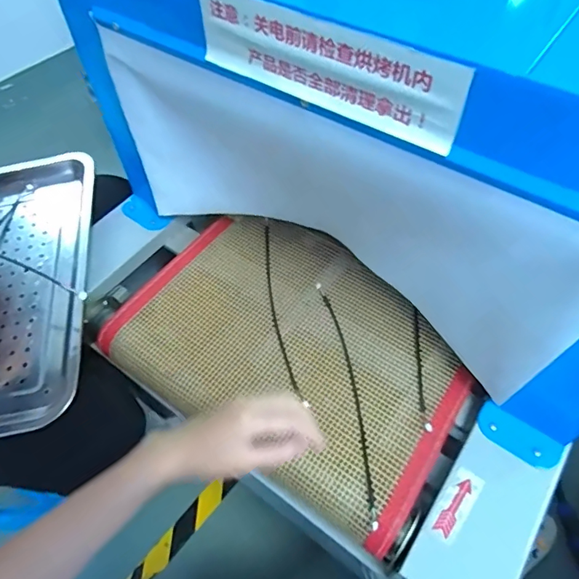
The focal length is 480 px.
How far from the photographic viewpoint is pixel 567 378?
390 millimetres

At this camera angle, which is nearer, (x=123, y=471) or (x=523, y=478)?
(x=123, y=471)

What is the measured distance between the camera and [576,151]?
0.27 m

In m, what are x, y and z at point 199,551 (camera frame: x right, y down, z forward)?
(-0.175, 0.508, 0.935)

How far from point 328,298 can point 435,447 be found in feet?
0.67

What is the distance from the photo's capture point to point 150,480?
38.4 centimetres

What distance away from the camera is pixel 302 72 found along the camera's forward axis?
1.138 feet

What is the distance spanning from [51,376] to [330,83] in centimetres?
42.3

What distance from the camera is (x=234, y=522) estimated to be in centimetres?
95.6

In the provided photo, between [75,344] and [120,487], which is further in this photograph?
[75,344]

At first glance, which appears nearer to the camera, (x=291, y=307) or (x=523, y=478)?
(x=523, y=478)

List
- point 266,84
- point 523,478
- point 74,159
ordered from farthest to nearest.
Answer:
point 74,159 → point 523,478 → point 266,84

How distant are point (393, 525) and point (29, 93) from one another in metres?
1.93

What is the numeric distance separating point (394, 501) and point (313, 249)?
31.8 centimetres

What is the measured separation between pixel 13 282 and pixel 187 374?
0.26 metres

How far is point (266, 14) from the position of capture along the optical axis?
33.1 cm

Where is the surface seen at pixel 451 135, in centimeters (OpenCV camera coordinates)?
(10.5, -10.0, 30.8)

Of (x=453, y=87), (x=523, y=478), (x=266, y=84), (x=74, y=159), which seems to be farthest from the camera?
(x=74, y=159)

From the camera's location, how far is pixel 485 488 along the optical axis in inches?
17.55

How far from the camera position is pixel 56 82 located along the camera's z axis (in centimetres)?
177.7

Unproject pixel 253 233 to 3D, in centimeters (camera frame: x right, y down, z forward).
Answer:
(-4.9, -7.6, 64.4)

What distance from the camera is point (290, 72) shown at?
0.35 metres

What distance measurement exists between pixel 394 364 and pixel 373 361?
0.078ft
